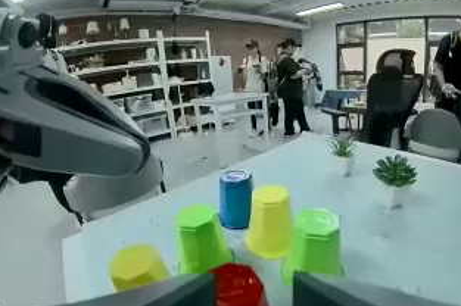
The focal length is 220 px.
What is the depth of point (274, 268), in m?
0.254
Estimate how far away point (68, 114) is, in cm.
10.2
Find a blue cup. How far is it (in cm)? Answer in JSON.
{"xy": [236, 181], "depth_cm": 31.1}
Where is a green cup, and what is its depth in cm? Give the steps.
Location: (315, 244)
Edges: (292, 246), (339, 243)
Apparent span = sqrt((339 - 292)**2 + (246 - 243)**2) = 47 px
True span ~ 4.6 cm
Distance = focal length * true span / apparent span = 220 * 4.6 / 47 = 21.5 cm
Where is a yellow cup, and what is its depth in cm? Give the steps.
Location: (273, 224)
Edges: (266, 256), (275, 186)
Apparent span = sqrt((275 - 266)**2 + (256 - 186)**2) = 71 px
True span ~ 9.0 cm
Distance = focal length * true span / apparent span = 220 * 9.0 / 71 = 27.9 cm
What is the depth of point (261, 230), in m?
0.265
